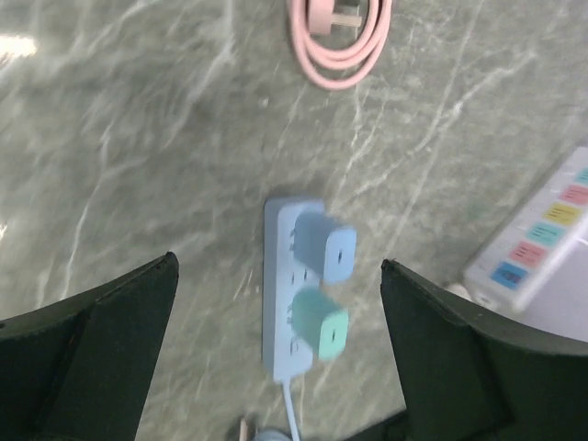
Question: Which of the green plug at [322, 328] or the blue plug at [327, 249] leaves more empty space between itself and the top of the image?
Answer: the green plug

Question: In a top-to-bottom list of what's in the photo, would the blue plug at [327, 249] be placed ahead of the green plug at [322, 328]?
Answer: yes

